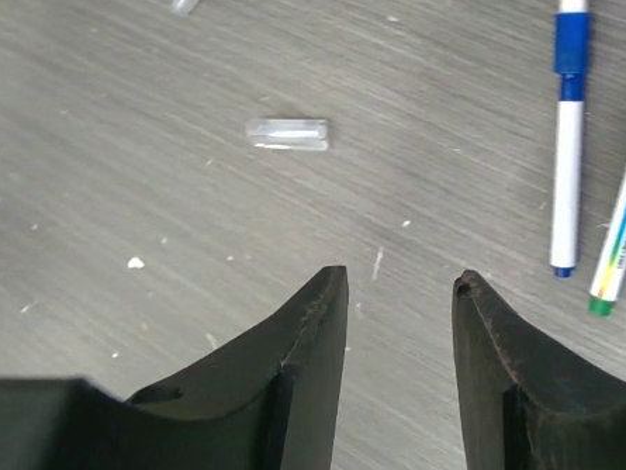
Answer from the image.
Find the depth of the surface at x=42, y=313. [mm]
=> 419
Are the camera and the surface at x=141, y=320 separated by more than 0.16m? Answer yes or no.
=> yes
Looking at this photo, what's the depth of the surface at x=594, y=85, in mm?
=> 223
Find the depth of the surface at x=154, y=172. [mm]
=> 348
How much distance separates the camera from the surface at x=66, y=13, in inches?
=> 14
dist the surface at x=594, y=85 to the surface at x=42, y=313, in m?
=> 0.36
